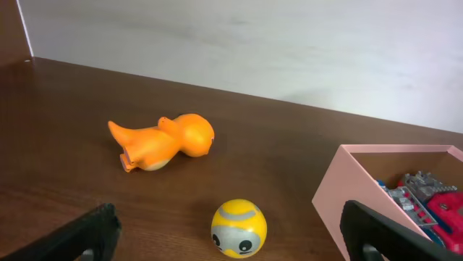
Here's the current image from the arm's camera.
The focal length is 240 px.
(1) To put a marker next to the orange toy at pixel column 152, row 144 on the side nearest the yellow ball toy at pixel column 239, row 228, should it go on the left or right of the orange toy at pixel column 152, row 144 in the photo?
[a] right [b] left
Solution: a
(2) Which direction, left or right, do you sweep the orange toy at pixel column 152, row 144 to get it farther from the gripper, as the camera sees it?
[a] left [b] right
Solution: a
